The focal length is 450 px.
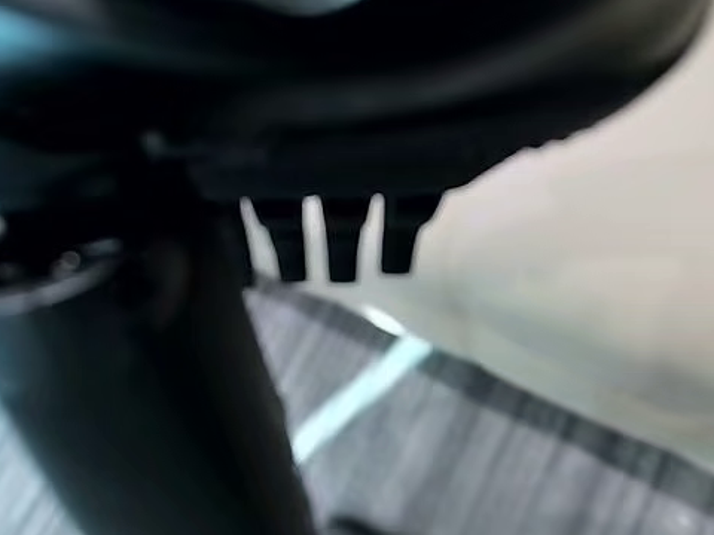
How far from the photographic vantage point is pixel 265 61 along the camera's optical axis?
48 mm

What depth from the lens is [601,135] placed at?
0.191m

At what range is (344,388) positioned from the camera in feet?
2.061

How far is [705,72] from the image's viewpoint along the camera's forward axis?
7.25 inches

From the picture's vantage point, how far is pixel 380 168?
0.208 feet

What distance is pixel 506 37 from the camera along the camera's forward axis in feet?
0.159

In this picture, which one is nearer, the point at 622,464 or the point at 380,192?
the point at 380,192

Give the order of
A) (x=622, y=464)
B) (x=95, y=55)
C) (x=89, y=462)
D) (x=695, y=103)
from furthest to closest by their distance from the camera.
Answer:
(x=622, y=464)
(x=695, y=103)
(x=89, y=462)
(x=95, y=55)

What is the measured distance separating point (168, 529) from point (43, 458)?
2.5 centimetres

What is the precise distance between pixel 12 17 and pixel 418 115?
4.3cm

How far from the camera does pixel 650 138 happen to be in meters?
0.184

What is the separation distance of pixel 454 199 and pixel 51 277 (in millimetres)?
191

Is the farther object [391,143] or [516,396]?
[516,396]

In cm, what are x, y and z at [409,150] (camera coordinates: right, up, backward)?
(0.7, 1.6, -6.1)

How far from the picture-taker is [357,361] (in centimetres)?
63.6

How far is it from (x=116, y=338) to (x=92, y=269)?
10 millimetres

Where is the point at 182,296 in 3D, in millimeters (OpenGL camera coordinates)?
(-27, -4, -67)

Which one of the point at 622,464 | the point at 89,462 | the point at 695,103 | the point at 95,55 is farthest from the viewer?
the point at 622,464

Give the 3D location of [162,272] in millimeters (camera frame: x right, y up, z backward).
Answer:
(-29, -1, -65)

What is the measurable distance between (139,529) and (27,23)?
0.077 meters

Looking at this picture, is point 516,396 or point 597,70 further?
point 516,396

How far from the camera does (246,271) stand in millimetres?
105
